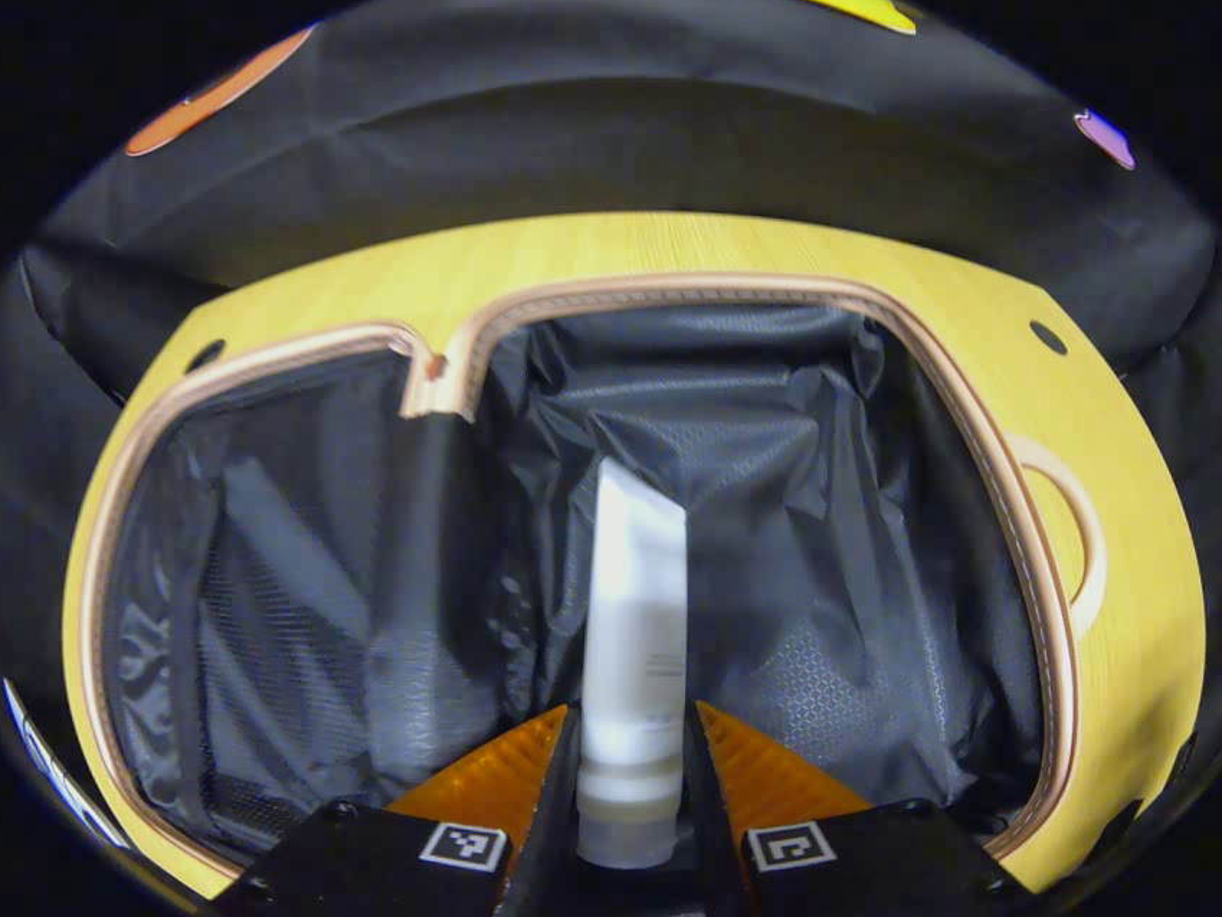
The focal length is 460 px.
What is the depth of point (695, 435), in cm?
21.3
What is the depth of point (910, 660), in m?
0.167
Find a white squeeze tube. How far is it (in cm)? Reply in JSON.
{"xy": [629, 778], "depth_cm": 11.4}
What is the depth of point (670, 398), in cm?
22.4
